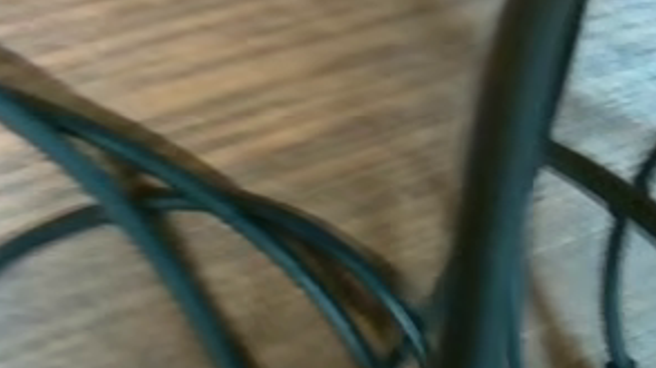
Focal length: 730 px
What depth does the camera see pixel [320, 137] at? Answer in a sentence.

The camera is separated from pixel [320, 137] by 12.1 cm.

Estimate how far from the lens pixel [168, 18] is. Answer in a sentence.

The estimated depth of pixel [168, 18] from the camera is 11.4 cm.

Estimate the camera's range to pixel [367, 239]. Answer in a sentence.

Along the camera's viewing axis, pixel [367, 239] is 12.4 cm out.

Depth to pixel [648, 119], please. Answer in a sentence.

The camera's distance to pixel [648, 119] comes out to 13.6 cm.

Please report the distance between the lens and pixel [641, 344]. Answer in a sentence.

Pixel [641, 344] has a depth from the camera of 14.0 cm.

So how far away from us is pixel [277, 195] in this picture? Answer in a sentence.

Pixel [277, 195] has a depth from the camera of 12.0 cm.

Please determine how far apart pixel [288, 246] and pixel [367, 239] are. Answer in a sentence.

The Euclidean distance from pixel [288, 246] to pixel [367, 239] measures 1.3 cm.

